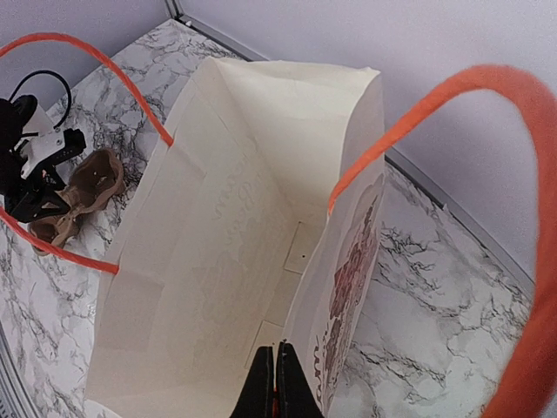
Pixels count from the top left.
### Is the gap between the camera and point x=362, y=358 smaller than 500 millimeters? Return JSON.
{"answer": true}

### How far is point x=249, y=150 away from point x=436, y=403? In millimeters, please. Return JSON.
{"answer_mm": 378}

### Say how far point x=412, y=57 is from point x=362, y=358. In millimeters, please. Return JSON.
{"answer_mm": 369}

